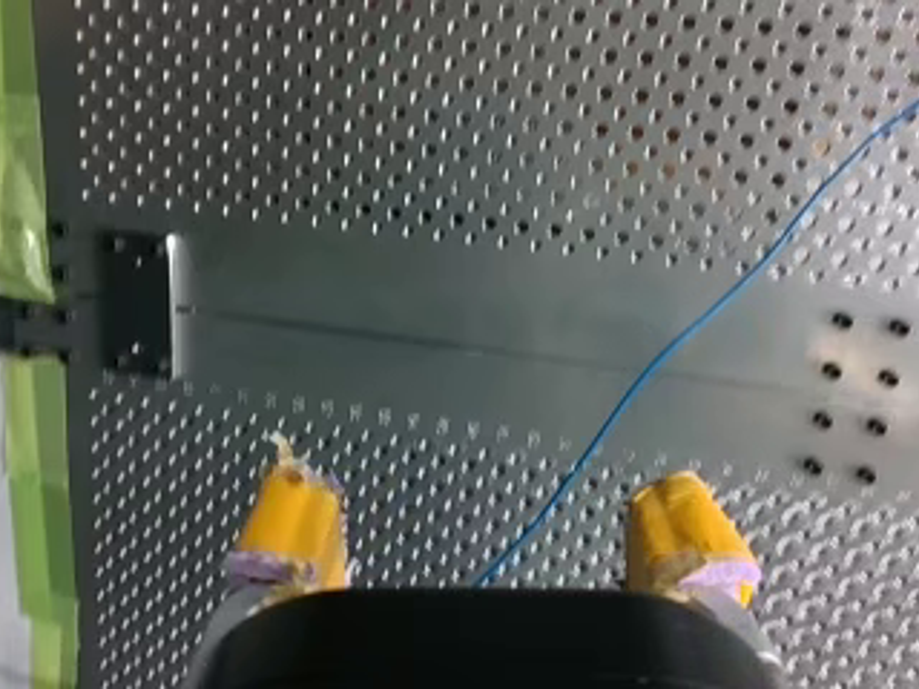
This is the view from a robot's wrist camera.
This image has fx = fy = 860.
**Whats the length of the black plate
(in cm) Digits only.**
10

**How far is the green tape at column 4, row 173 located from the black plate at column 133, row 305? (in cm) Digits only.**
12

